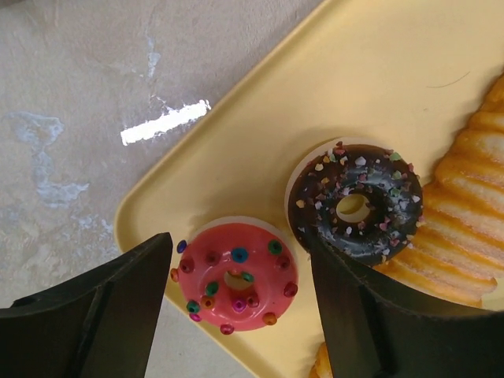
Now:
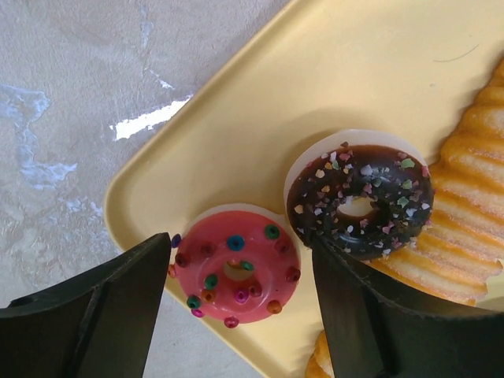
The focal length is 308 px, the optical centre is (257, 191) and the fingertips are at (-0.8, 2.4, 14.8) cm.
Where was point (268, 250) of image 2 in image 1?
[269, 264]
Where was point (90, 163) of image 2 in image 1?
[101, 183]
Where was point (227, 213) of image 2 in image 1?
[231, 225]
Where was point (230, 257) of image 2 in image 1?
[232, 267]
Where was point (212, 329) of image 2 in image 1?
[213, 338]
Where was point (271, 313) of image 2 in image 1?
[266, 323]
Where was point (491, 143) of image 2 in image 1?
[482, 166]
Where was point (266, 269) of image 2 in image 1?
[265, 282]
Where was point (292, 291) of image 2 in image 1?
[288, 305]
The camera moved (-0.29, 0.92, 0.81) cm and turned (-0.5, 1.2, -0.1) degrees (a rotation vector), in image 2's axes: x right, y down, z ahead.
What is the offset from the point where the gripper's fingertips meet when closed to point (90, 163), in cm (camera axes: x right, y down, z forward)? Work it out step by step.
In image 1: (101, 183)
Lens distortion: small
Without the rotation = (101, 183) rotated by (0.5, -1.2, 0.1) degrees = (93, 180)
Disparity in y = 180 - 163 = 17 px
Pixels from centre = 180 - 191 = -11 px
Depth = (focal length × move down - pixels from centre × move ahead) / disparity = (308 × 0.92 - (-11) × 0.81) / 17 = (283.36 - (-8.91)) / 17 = 292.27 / 17 = 17.2 cm
Right of the camera = (x - centre x) × depth / focal length = (90 - 257) × 17.2 / 308 = -9.3 cm
Down from the camera = (y - centre y) × depth / focal length = (163 - 191) × 17.2 / 308 = -1.6 cm
Offset = (right, down, depth) - fingertips = (-9.3, -1.6, 17.2) - (-0.8, 2.4, 14.8) = (-8.5, -4.0, 2.4) cm
Would closing now pinch that exact spot? no
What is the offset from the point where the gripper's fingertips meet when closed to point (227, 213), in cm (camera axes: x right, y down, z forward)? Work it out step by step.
In image 1: (231, 225)
Lens distortion: small
Without the rotation = (231, 225) rotated by (0.5, -1.2, 0.1) degrees = (224, 222)
Disparity in y = 222 - 213 = 9 px, too small to triangulate
Depth by eye ≈ 14.9 cm
Right of the camera = (x - centre x) × depth / focal length = (227 - 257) × 14.9 / 308 = -1.5 cm
Down from the camera = (y - centre y) × depth / focal length = (213 - 191) × 14.9 / 308 = 1.1 cm
Offset = (right, down, depth) - fingertips = (-1.5, 1.1, 14.9) - (-0.8, 2.4, 14.8) = (-0.7, -1.3, 0.1) cm
Would closing now pinch that exact spot? maybe
